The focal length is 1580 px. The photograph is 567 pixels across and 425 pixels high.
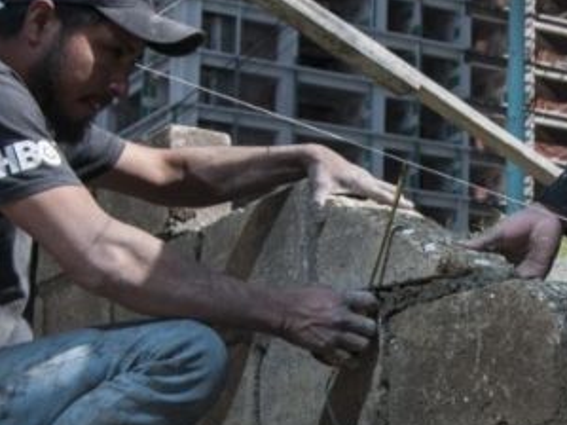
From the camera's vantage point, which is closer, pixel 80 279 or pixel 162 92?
pixel 80 279

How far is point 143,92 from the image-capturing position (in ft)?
142

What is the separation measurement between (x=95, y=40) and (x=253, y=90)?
1782 inches

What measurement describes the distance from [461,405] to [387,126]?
48.7 meters

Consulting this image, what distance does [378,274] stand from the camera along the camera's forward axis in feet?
10.8

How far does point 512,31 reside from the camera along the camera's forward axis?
47.1 feet

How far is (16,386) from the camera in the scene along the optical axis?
10.4 ft

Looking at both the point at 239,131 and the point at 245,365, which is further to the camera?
the point at 239,131

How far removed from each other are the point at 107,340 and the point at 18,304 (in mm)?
462

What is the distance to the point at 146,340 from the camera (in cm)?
319

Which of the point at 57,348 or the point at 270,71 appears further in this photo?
the point at 270,71

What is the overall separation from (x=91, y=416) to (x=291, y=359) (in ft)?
2.01

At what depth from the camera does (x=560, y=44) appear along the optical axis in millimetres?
52866

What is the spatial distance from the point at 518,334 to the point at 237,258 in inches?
48.2

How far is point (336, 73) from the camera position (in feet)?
166

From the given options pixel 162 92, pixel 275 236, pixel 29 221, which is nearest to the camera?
pixel 29 221

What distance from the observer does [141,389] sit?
3.13 metres

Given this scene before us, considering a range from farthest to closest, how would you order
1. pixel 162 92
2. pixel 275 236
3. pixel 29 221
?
pixel 162 92, pixel 275 236, pixel 29 221

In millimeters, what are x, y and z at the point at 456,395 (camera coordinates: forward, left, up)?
(2989, -327, -346)

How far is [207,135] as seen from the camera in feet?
14.5

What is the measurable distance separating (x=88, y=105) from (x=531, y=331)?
1.26m

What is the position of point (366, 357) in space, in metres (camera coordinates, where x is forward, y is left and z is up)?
(3.27, -0.17, -0.30)

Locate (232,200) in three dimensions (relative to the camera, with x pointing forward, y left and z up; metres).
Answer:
(4.14, 0.13, 0.03)
